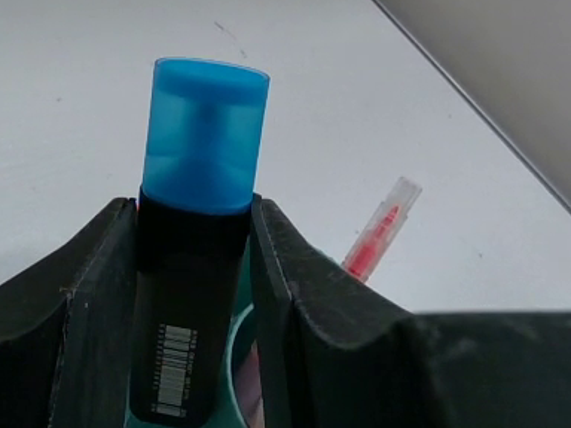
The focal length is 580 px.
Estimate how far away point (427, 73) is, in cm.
62.7
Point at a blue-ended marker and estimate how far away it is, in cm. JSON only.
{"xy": [208, 104], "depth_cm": 12.1}
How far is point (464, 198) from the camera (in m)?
0.503
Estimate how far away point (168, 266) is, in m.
0.104
